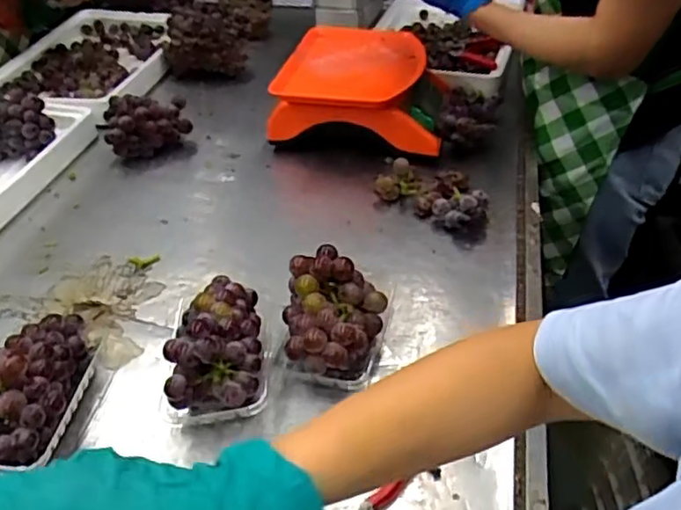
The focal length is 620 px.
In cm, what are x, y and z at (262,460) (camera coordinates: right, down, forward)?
(-3.5, 9.1, 27.6)

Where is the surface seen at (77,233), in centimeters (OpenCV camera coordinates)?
(-41.4, -3.4, 97.6)

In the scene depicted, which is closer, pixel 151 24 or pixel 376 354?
pixel 376 354

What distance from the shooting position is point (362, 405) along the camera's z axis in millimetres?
308

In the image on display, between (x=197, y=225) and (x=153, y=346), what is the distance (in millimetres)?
259

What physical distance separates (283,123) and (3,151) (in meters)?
0.516

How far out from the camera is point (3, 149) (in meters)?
1.124

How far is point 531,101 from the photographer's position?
1092 mm

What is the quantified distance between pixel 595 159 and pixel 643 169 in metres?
0.080

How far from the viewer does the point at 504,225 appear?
945mm

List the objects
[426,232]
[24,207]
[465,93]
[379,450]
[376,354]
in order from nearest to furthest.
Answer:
[379,450] → [376,354] → [426,232] → [24,207] → [465,93]

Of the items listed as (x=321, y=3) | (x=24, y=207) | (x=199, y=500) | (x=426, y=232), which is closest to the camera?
(x=199, y=500)

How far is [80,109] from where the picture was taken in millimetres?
1247

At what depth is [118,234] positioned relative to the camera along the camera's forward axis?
37.92 inches

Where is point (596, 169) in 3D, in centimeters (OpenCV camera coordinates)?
(43.9, -14.7, 106.4)

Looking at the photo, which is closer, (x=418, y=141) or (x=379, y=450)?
(x=379, y=450)

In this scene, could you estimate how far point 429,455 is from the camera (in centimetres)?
32.5

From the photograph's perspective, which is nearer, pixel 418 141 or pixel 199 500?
pixel 199 500

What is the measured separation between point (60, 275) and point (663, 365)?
2.709 feet

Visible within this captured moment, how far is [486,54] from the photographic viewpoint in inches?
55.59

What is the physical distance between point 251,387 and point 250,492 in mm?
400

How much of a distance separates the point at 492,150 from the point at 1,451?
88.0cm

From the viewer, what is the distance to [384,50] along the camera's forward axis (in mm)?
1209
